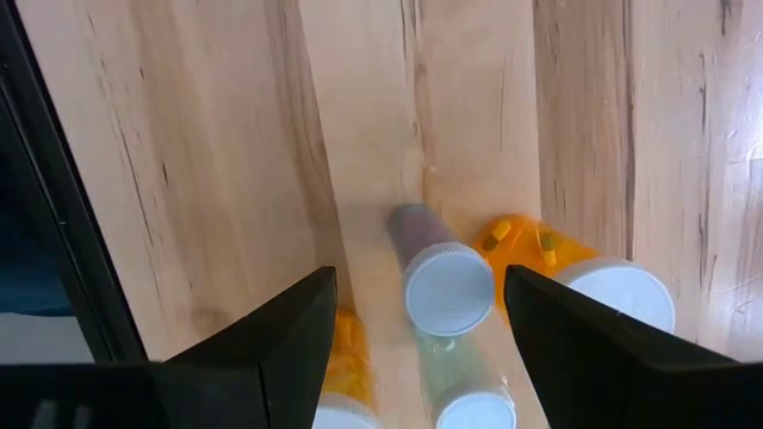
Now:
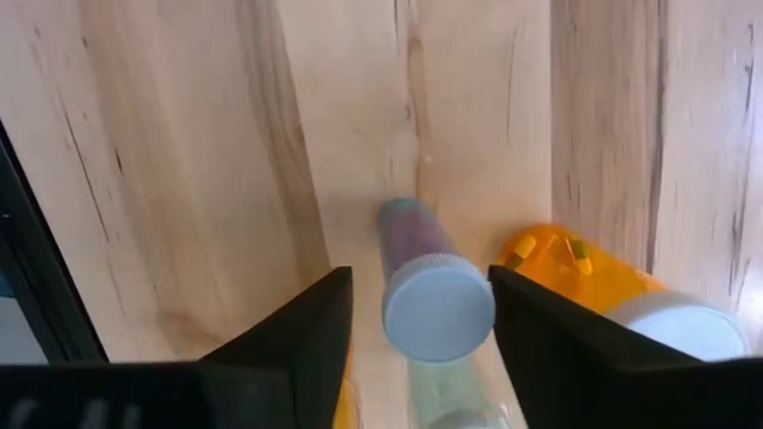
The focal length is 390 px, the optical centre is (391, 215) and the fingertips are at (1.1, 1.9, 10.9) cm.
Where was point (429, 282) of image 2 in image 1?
[439, 265]
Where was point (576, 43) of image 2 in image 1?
[557, 69]
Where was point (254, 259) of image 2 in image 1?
[279, 257]
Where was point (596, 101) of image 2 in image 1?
[576, 119]
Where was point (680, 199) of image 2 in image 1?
[652, 202]
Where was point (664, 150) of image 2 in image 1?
[636, 159]
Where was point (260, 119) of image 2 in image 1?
[288, 135]
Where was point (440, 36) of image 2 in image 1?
[442, 62]
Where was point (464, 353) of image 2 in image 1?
[470, 324]
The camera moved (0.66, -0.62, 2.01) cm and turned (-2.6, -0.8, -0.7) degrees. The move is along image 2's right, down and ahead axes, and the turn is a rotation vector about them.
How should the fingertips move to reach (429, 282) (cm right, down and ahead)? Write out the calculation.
In image 1: (439, 265)
Lens distortion: small
Without the rotation = (439, 265) rotated by (2.6, 0.8, 0.7) degrees = (444, 248)
Parallax in y = 248 - 282 = -34 px
Pixels from centre = 248 - 215 = 33 px
Depth = (focal length * move down - pixels from centre * move ahead) / parallax = (390 * (-0.62) - 33 * 2.01) / (-34) = (-241.8 - 66.33) / (-34) = -308.13 / (-34) = 9.1 cm
Right of the camera = (x - centre x) * depth / focal length = (429 - 391) * 9.1 / 390 = 0.9 cm
Down from the camera = (y - centre y) * depth / focal length = (282 - 215) * 9.1 / 390 = 1.6 cm
From the fingertips = (right, down, depth) - fingertips = (0.9, 1.6, 9.1) - (1.1, 1.9, 10.9) = (-0.2, -0.3, -1.8) cm
Between the fingers? yes
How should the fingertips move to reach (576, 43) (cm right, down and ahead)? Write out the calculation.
In image 1: (557, 69)
Lens distortion: small
Without the rotation = (557, 69) rotated by (2.6, 0.8, 0.7) degrees = (569, 50)
Parallax in x = 569 - 576 = -7 px, too small to triangulate
Estimated depth ≈ 13.2 cm
Right of the camera = (x - centre x) * depth / focal length = (576 - 391) * 13.2 / 390 = 6.3 cm
Down from the camera = (y - centre y) * depth / focal length = (43 - 215) * 13.2 / 390 = -5.8 cm
From the fingertips = (right, down, depth) - fingertips = (6.3, -5.8, 13.2) - (1.1, 1.9, 10.9) = (5.2, -7.7, 2.3) cm
Between the fingers? no
